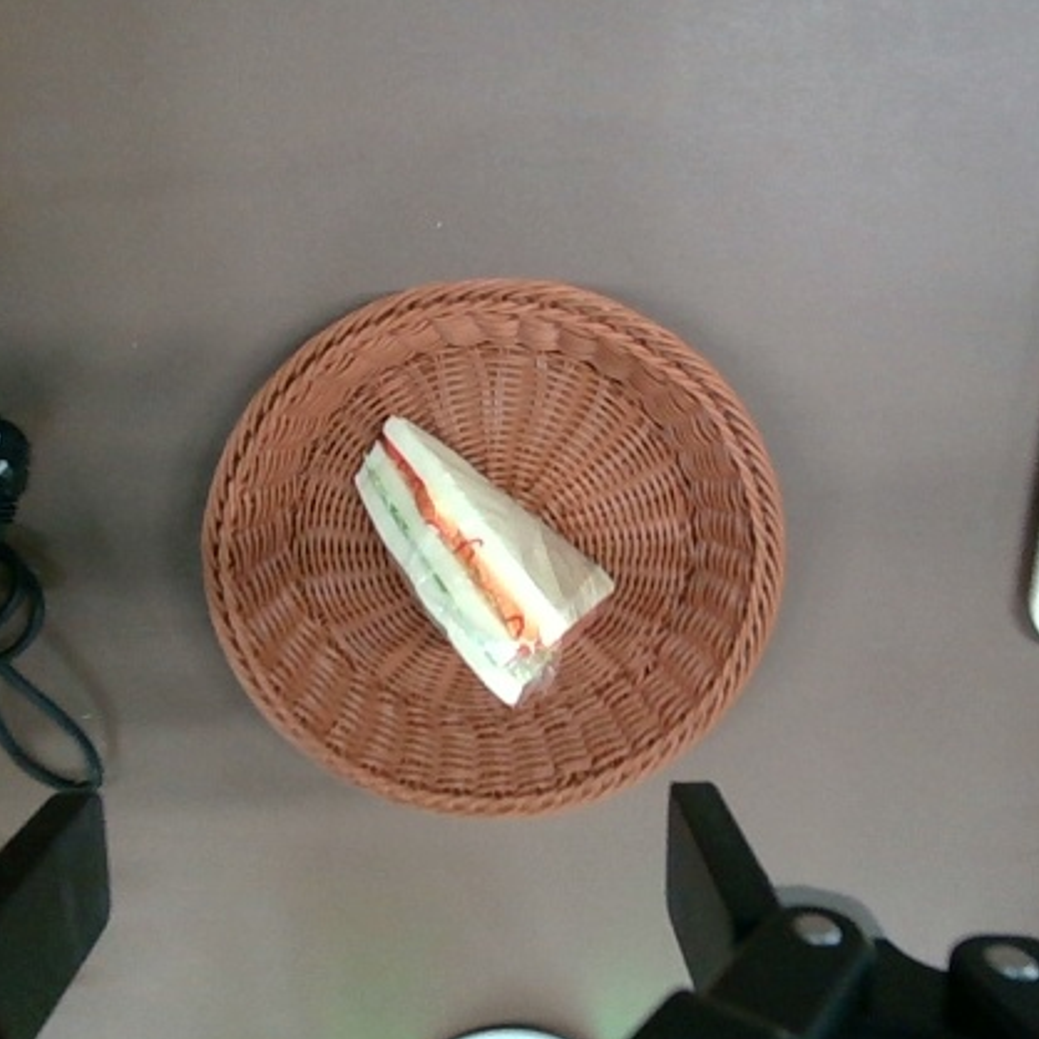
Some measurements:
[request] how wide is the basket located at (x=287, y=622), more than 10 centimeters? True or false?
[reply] True
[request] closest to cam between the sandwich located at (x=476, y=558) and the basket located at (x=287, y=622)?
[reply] Between the sandwich located at (x=476, y=558) and the basket located at (x=287, y=622), the lens is nearest to the sandwich.
